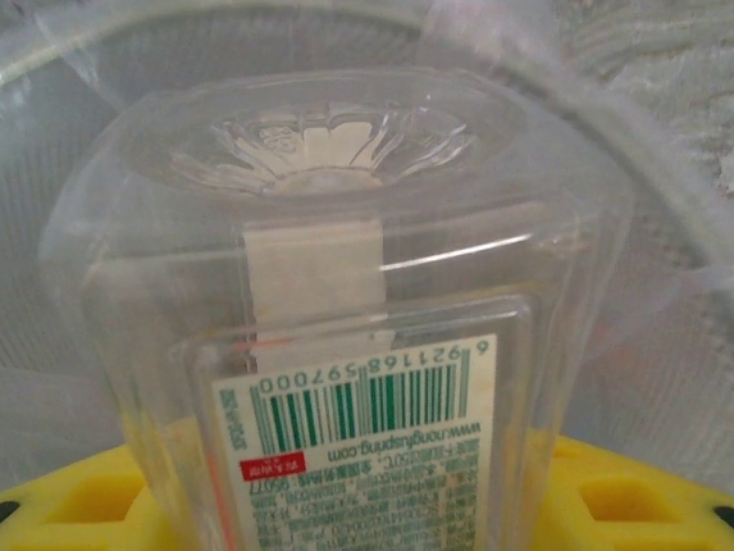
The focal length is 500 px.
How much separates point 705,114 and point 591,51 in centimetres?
10.8

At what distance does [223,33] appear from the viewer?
0.151m

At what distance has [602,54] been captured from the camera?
44.3 cm

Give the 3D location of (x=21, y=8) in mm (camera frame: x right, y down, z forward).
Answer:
(-193, -149, 270)

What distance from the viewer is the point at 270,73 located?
161mm

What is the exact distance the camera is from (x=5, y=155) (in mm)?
159

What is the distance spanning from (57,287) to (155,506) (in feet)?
0.574

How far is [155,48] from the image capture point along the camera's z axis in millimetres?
153

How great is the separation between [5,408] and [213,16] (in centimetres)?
17.0

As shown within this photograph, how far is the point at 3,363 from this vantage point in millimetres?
193

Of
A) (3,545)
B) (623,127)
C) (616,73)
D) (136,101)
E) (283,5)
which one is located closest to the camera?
(3,545)

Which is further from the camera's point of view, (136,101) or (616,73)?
(616,73)

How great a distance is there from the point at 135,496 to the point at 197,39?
0.135 m

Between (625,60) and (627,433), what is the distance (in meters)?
0.396

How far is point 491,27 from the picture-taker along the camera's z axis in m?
0.128

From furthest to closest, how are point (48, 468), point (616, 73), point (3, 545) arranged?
point (616, 73) → point (48, 468) → point (3, 545)

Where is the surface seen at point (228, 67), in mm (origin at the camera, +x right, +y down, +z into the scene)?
(-45, -68, 161)

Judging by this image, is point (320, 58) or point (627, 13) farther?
point (627, 13)

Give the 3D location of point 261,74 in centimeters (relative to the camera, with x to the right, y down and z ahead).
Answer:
(-3.4, -6.6, 16.2)

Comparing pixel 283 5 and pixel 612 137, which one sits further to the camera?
pixel 283 5

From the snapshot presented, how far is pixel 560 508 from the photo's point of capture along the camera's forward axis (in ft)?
0.209

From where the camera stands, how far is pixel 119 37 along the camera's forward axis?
0.148 m

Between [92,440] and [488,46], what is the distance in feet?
0.802
